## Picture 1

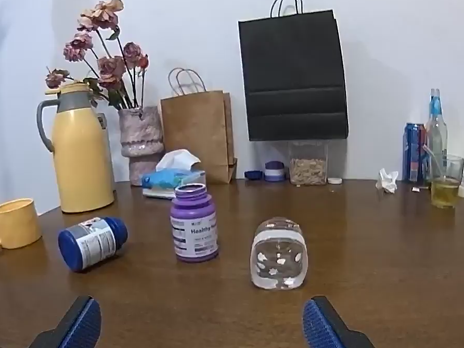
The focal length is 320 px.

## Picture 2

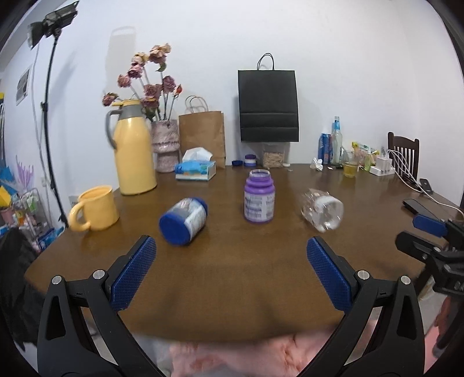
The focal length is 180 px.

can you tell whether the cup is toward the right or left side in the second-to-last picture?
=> Left
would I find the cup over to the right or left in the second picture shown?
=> Left
